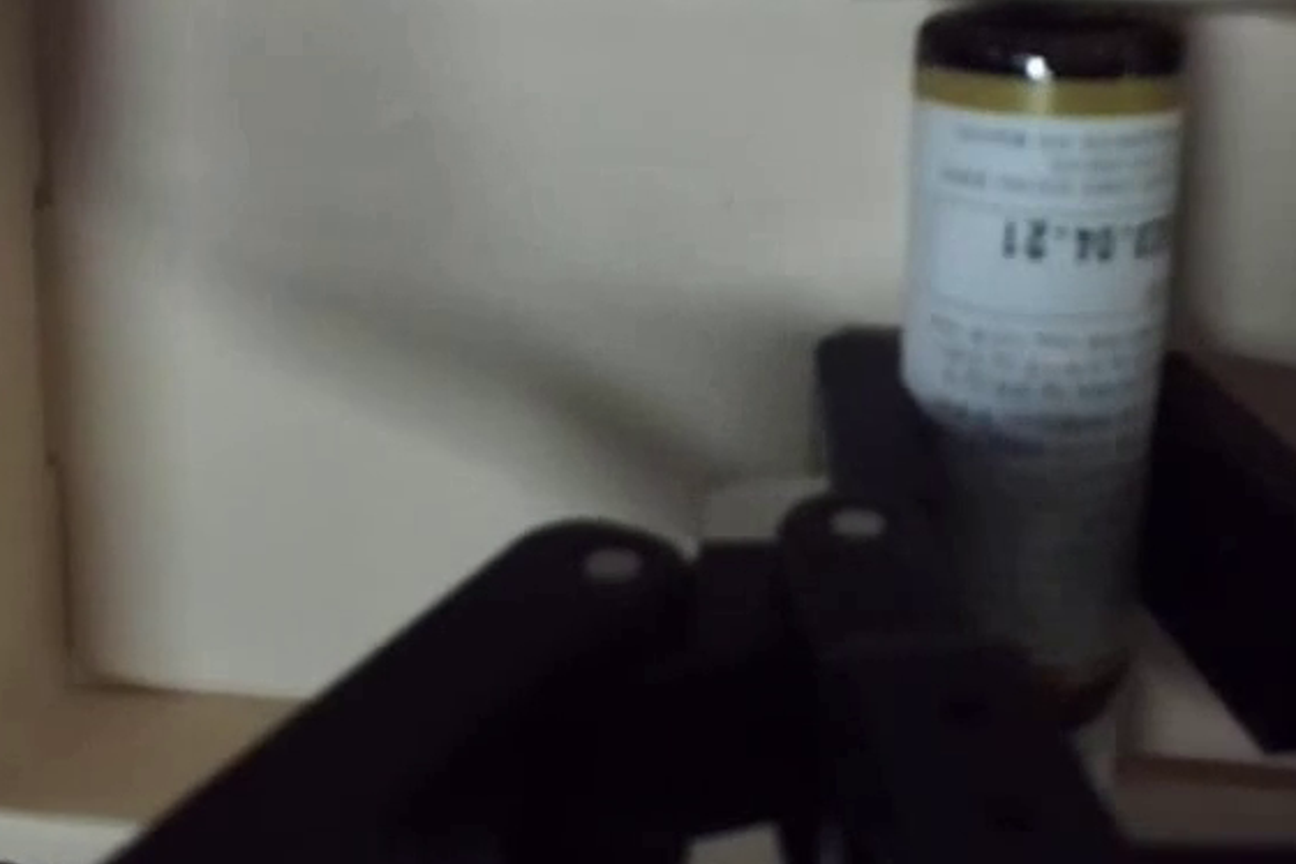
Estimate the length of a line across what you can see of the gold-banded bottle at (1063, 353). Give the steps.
Physical size ≈ 2.3 cm
Edges: (898, 345), (1161, 359)
Apparent size = √((1161 − 898)² + (359 − 345)²) = 263 px
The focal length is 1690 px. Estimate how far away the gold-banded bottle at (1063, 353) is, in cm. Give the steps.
Distance from the camera = focal length × physical size ÷ apparent size = 1690 × 2.3 ÷ 263 = 14.8 cm
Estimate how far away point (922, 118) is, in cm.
14.9
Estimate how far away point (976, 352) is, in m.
0.147
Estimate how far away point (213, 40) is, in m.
0.166
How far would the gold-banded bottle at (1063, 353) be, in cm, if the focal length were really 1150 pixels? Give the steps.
Distance from the camera = focal length × physical size ÷ apparent size = 1150 × 2.3 ÷ 263 = 10.1 cm
